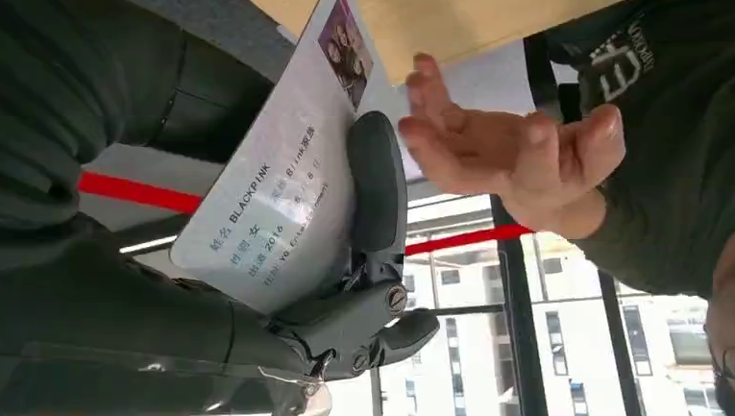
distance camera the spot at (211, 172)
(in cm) 292.0 centimeters.
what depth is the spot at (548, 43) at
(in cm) 89.8 centimeters.
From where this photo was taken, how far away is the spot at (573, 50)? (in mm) 845 millimeters.
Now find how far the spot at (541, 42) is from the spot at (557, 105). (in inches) 5.6 inches.
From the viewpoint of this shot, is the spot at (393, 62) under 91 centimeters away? Yes.
